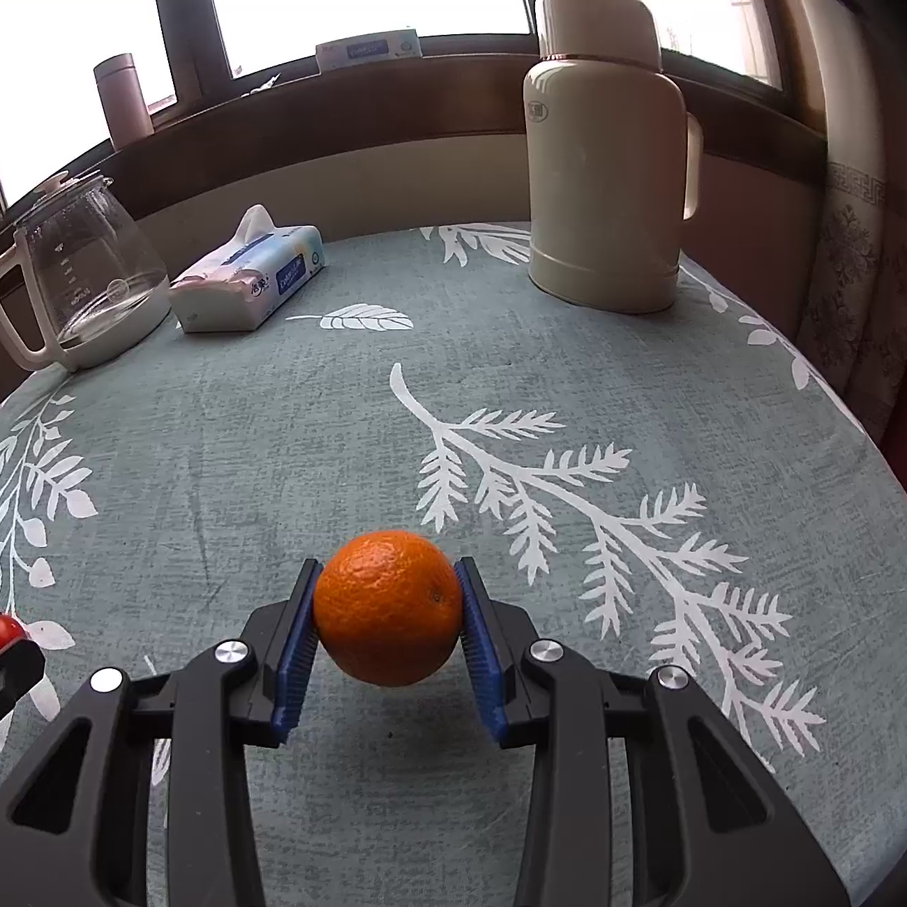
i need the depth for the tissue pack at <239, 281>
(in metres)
approximately 0.295 m
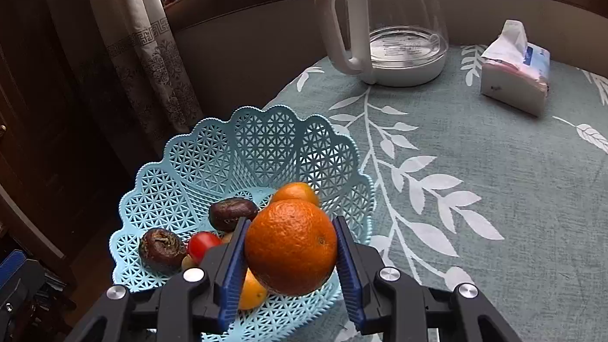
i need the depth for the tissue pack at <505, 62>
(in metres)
approximately 0.231 m
